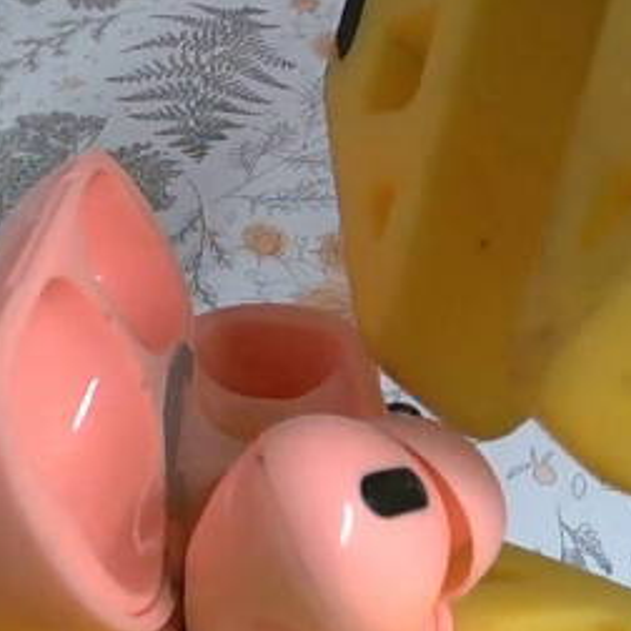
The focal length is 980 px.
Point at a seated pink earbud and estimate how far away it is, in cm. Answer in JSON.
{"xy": [324, 539], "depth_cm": 5.4}
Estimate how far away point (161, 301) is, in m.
0.100
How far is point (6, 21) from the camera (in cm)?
58.1
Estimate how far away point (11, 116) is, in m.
0.506
